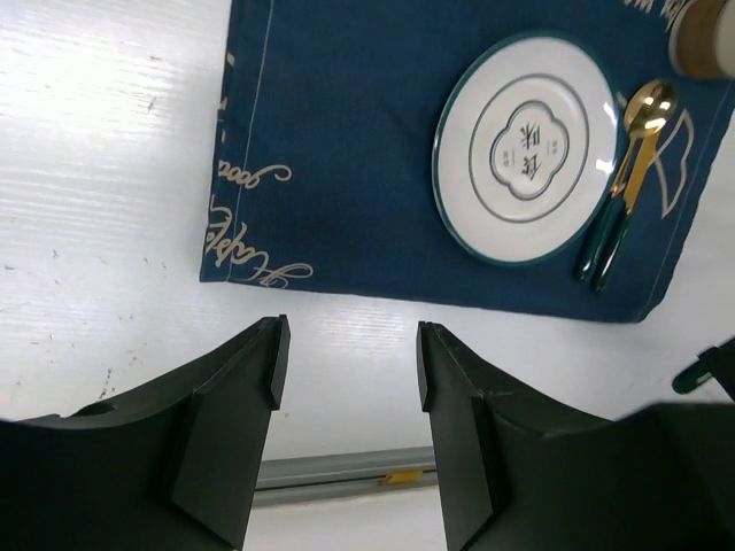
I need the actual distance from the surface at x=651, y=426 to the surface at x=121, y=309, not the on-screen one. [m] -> 0.328 meters
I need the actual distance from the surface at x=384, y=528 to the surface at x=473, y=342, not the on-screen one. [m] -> 0.213 meters
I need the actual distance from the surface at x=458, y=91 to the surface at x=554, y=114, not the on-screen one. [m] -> 0.097 meters
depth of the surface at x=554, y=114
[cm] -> 36.4 centimeters
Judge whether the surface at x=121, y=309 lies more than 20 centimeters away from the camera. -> yep
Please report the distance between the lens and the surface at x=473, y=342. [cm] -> 42.3 centimeters
